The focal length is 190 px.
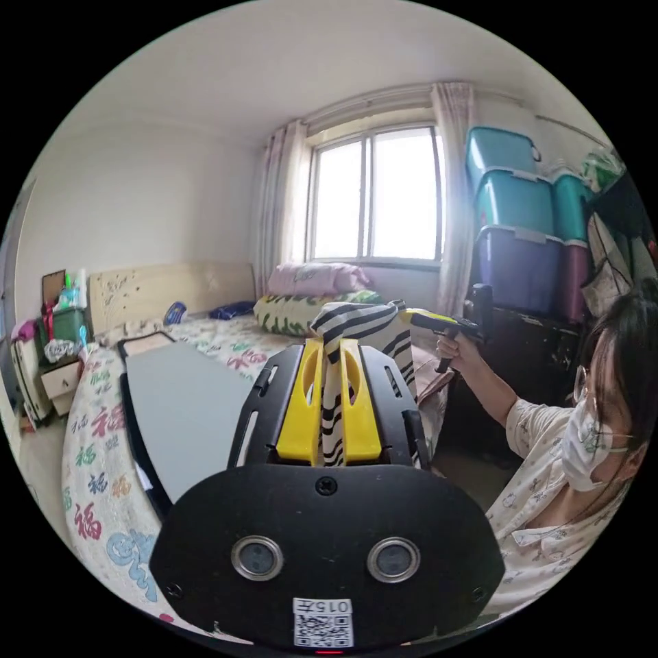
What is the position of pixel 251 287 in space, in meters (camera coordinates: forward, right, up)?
(3.233, -1.464, 0.884)

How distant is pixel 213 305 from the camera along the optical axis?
2.658 metres

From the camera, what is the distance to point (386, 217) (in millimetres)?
2118

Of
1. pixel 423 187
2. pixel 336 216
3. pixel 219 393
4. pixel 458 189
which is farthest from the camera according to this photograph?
pixel 336 216

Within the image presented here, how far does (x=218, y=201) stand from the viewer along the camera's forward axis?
2.285 m

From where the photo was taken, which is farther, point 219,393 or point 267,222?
point 267,222

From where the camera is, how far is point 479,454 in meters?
1.066

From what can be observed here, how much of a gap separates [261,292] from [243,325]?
1021 millimetres

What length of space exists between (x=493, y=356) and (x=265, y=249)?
9.952ft

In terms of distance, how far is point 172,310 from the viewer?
2.078 meters

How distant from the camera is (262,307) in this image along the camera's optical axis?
201.2cm

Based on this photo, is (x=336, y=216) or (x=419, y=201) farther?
(x=336, y=216)

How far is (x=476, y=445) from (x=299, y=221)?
331.8 cm

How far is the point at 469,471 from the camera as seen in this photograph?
3.126 ft

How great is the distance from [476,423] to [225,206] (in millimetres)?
4127

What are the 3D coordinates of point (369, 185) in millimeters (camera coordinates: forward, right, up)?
(2077, 491, 2014)

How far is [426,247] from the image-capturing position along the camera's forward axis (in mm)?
1950

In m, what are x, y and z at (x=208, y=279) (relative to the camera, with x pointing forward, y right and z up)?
(2.548, -1.940, 0.878)

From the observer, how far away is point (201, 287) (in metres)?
2.473

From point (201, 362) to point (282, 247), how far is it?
6.378 feet

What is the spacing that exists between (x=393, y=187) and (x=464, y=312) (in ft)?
6.008

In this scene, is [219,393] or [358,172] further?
[358,172]

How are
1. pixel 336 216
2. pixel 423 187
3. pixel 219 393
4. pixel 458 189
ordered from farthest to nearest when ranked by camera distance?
pixel 336 216, pixel 423 187, pixel 458 189, pixel 219 393
